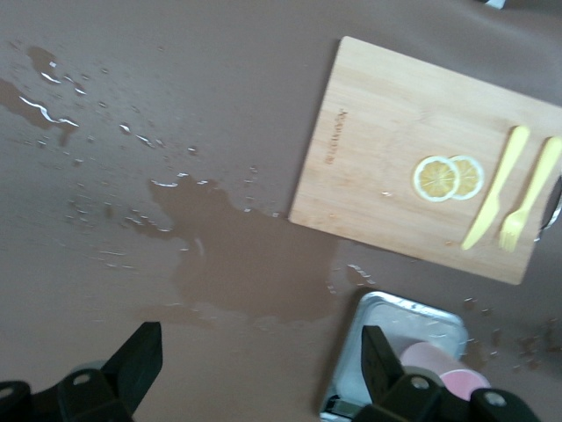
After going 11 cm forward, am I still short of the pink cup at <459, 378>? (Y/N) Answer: Y
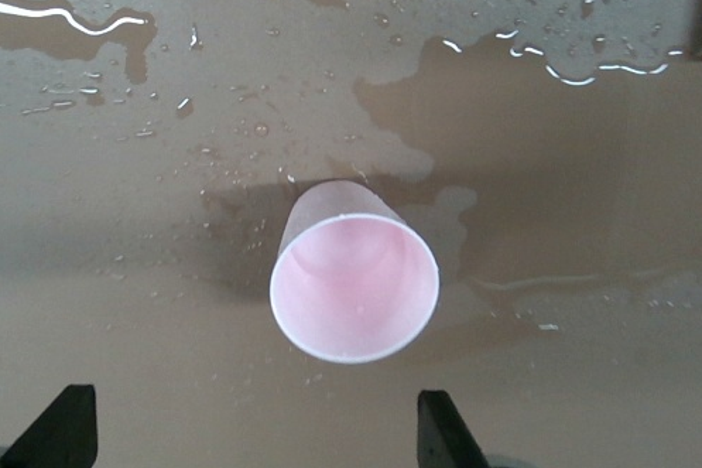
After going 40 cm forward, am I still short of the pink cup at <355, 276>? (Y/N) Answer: N
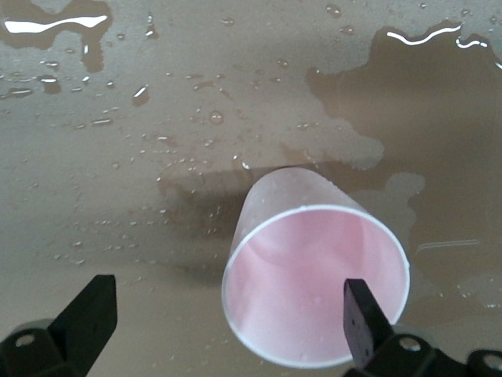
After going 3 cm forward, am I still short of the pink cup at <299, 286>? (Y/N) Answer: Y
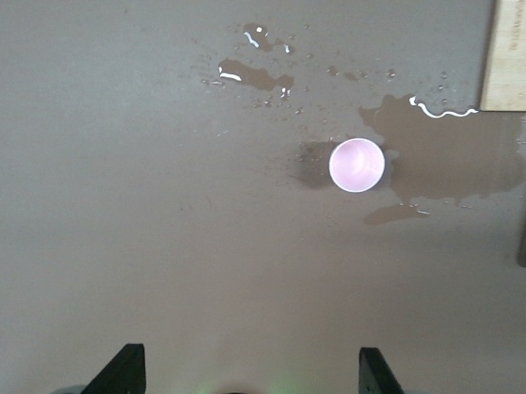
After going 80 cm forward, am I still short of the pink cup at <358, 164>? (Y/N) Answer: N
